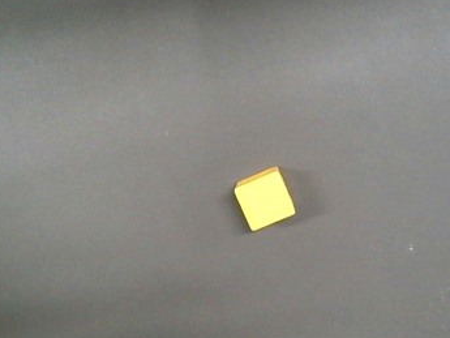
the block @ column 264, row 199 span across:
0.056 m
the block @ column 264, row 199 distance from lens:
0.532 m
